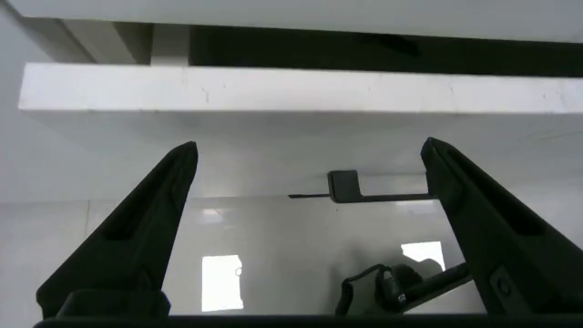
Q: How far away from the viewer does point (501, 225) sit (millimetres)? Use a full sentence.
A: Measured from the camera, point (501, 225) is 85 millimeters away.
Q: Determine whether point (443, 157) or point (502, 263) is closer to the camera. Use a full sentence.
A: Between point (443, 157) and point (502, 263), the one more in the foreground is point (502, 263).
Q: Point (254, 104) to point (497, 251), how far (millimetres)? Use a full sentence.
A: The vector from point (254, 104) to point (497, 251) has a length of 105 millimeters.
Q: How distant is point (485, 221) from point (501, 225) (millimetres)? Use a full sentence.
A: Point (501, 225) and point (485, 221) sit about 7 millimeters from each other.
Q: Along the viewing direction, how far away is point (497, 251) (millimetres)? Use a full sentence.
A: The distance from the camera to point (497, 251) is 86 millimeters.
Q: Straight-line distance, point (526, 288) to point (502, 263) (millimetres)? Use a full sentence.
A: A straight line from point (526, 288) to point (502, 263) would be 9 millimeters long.
